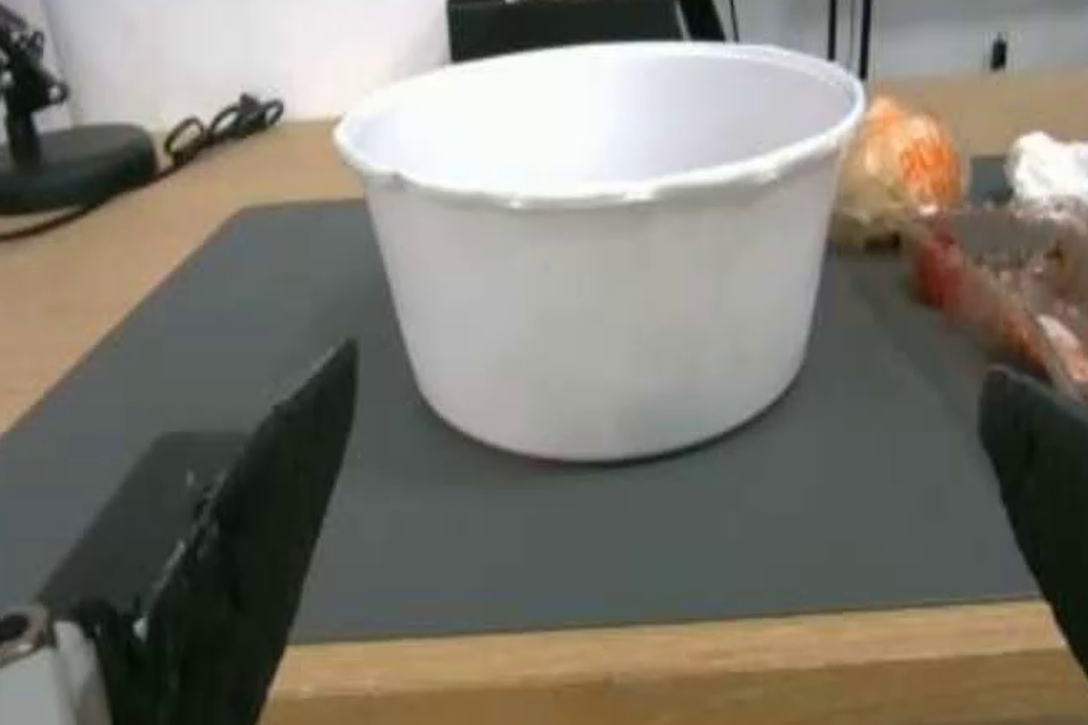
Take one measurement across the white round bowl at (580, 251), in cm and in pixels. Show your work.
Physical size ≈ 17.3 cm
Opposite edges: (382, 251), (822, 251)
Apparent size = 822 - 382 = 440 px
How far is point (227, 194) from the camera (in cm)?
64.1
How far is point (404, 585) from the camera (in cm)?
28.5
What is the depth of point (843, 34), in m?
2.85
